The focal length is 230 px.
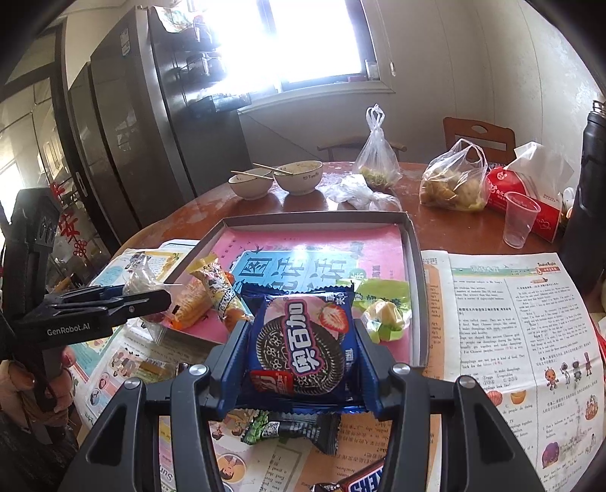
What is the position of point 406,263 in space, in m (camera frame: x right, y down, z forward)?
(0.124, -0.001, 0.251)

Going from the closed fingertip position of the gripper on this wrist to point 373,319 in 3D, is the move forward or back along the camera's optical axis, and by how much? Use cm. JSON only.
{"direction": "forward", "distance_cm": 4.8}

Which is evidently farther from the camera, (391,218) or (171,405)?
(391,218)

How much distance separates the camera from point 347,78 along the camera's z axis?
3.146 feet

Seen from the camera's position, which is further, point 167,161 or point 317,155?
point 317,155

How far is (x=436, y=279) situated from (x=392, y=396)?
8.51 inches

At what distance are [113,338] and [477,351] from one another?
458 mm

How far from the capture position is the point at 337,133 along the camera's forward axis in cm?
114.9

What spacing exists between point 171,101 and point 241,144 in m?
0.572

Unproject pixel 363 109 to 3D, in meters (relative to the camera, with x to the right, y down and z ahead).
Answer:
(0.340, -0.840, 1.016)

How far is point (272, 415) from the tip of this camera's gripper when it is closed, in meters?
0.081

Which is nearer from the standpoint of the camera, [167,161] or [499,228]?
[499,228]

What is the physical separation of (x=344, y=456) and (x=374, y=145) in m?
0.519

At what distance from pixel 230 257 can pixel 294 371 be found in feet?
0.894

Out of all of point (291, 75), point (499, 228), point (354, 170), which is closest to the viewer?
point (499, 228)

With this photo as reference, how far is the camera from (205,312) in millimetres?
256

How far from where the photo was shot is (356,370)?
0.091m

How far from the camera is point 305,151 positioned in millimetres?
1261

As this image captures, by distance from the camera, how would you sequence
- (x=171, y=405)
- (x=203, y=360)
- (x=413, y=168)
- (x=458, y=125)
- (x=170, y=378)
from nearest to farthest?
(x=171, y=405)
(x=170, y=378)
(x=203, y=360)
(x=413, y=168)
(x=458, y=125)

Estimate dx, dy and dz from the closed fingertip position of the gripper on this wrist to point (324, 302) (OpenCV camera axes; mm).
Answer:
(10, -19, -19)

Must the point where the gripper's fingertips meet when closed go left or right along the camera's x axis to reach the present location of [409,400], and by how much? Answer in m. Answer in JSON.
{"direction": "right", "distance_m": 0.033}

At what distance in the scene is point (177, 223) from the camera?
53.8 centimetres

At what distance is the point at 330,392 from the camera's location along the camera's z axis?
0.086m

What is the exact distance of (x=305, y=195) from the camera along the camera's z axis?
19.75 inches

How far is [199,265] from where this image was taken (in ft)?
0.818

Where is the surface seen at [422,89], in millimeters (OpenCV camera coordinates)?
(639, -919, 833)

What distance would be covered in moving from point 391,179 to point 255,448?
0.493 metres
